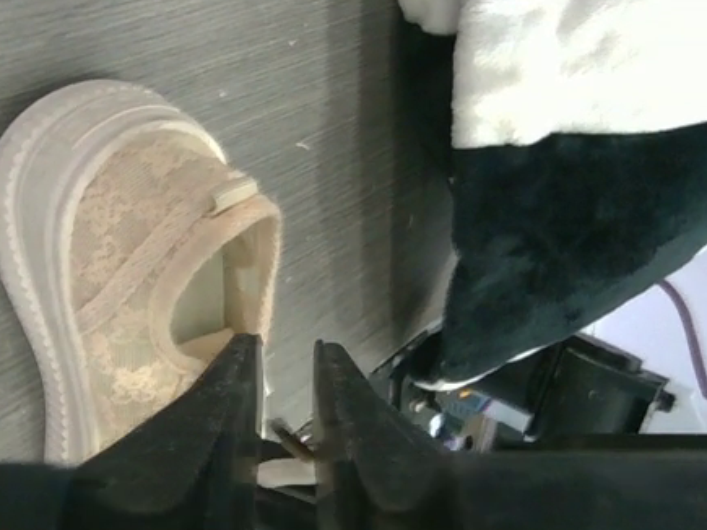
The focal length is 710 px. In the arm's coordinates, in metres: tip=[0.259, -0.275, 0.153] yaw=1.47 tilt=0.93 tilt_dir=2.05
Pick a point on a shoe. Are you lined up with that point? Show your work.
Shoe: at (134, 230)
Where the gripper would land if lowered vertically: (34, 229)
Error right in the picture ≈ 0.015 m
Error up in the picture ≈ 0.003 m
Picture right, in the arm's axes = (cos(yaw), sin(yaw)) = (cos(1.47), sin(1.47)) = (0.101, 0.995)
Picture up, in the arm's axes = (-sin(yaw), cos(yaw)) = (-0.995, 0.101)
Move = error right × picture right + error up × picture up = 0.015 × (0.101, 0.995) + 0.003 × (-0.995, 0.101) = (-0.001, 0.015) m
New position = tip + move = (0.259, -0.275) + (-0.001, 0.015) = (0.258, -0.260) m
Distance to move = √((-0.001)² + 0.015²) = 0.015 m
Lined up (within 0.02 m)? 0.015 < 0.02, so yes
